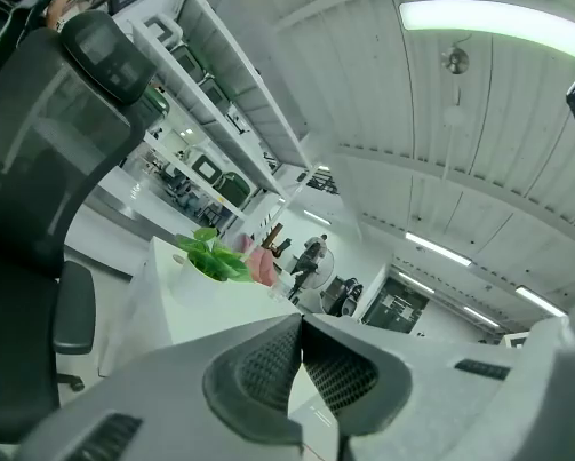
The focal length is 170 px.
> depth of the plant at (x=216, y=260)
Maybe 34.1 centimeters.
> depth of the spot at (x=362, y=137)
Maybe 215.5 centimeters.
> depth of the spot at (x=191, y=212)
Maybe 388.2 centimeters.
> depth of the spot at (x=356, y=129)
Maybe 212.1 centimeters.
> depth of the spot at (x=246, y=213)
Maybe 206.1 centimeters.
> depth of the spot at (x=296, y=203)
Maybe 603.9 centimeters.
